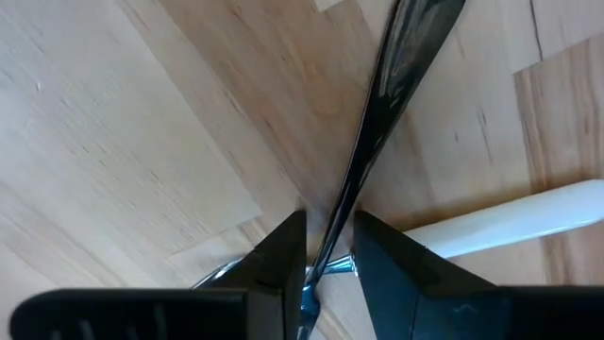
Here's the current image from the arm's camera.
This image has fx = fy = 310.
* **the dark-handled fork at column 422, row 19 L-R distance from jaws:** Right: 0.7 in
